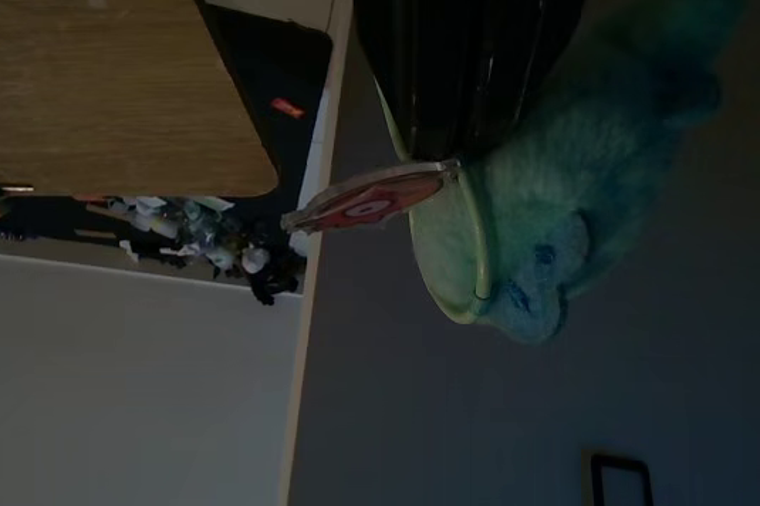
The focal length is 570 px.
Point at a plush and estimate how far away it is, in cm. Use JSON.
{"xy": [564, 194], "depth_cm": 9.7}
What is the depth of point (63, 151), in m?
0.305
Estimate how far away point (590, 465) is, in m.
0.402
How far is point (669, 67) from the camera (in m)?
0.097
